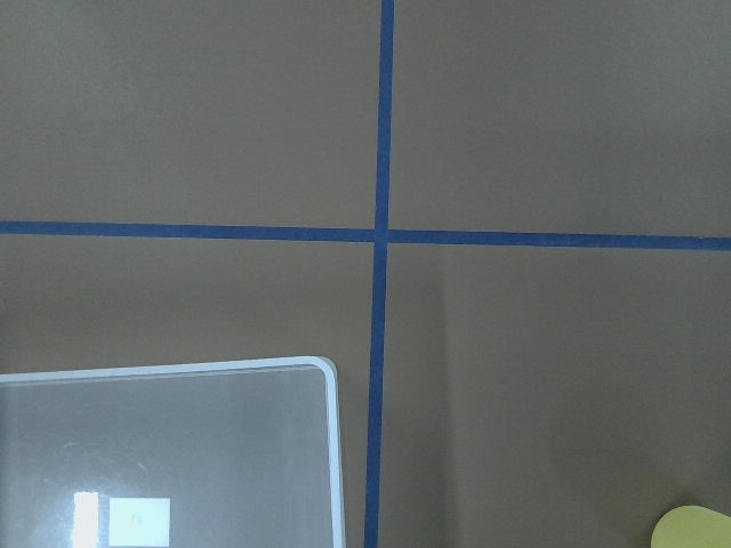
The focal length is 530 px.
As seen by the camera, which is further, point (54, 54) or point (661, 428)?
point (54, 54)

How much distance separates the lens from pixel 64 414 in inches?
15.49

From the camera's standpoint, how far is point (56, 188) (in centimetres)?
40.5

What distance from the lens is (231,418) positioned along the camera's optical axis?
0.389m

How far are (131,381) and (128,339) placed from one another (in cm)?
3.1

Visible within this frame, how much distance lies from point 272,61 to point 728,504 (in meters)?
0.464

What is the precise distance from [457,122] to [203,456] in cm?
30.9

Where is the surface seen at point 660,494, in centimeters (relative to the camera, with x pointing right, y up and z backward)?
(20.9, -15.5, -37.6)

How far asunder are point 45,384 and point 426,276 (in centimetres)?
29.5

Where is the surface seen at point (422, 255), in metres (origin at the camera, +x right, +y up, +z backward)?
(0.041, 0.016, -0.393)

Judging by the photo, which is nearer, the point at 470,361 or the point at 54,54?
the point at 470,361

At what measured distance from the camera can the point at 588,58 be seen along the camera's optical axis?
39.7 cm

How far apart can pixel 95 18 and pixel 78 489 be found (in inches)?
14.12

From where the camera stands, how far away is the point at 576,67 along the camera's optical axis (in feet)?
1.301

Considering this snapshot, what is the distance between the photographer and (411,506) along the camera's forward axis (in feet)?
1.252

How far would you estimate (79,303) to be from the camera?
1.310 feet

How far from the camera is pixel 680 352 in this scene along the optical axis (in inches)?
15.02

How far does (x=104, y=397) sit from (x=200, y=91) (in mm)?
241

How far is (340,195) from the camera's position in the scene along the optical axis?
0.397 meters

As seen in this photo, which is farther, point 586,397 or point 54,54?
point 54,54

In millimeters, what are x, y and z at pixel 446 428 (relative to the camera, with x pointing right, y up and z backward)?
(58, -110, -384)
